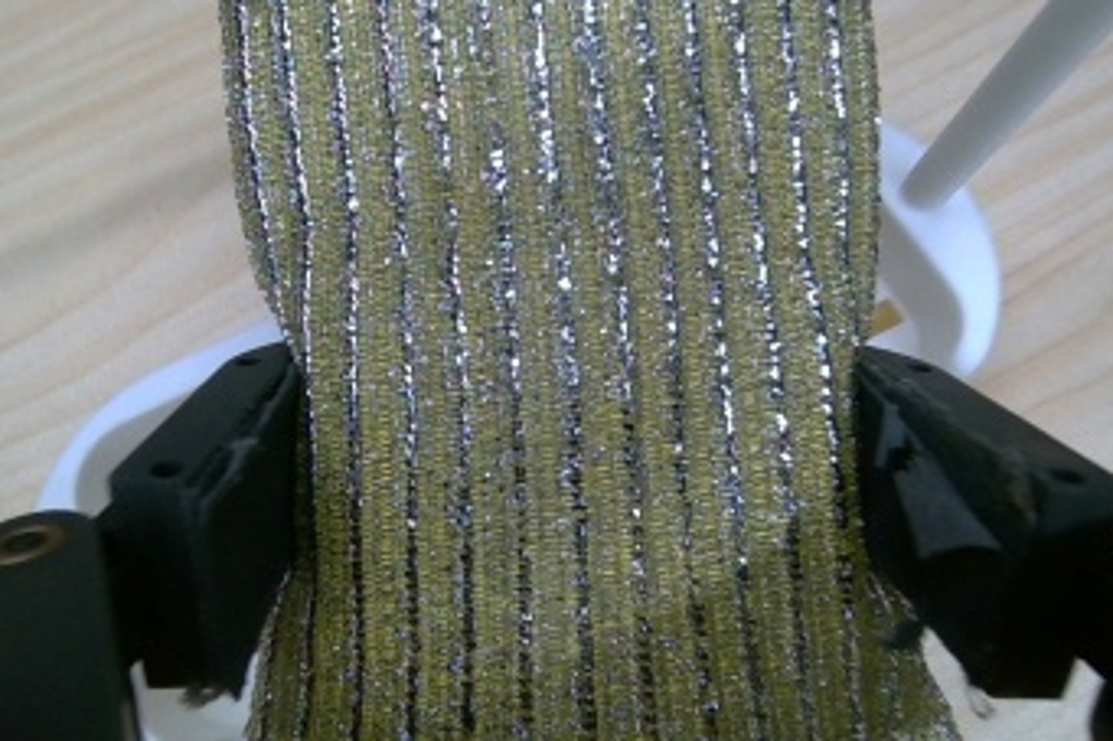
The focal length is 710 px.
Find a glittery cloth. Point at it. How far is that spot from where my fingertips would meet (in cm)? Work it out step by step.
Where the fingertips would meet: pixel (569, 396), depth ≈ 11.4 cm
Glittery cloth: pixel (559, 141), depth ≈ 7.9 cm
Forward = object depth − fingertip depth = 7.9 − 11.4 = -3.5 cm
Right of the fingertips ≈ -0.4 cm
Down from the fingertips ≈ -3.1 cm
Distance = √(forward² + right² + down²) = √((-3.5)² + (-0.4)² + (-3.1)²) = 4.7 cm
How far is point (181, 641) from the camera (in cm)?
6.3
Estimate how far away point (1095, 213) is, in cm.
14.1
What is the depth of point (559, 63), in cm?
7.9
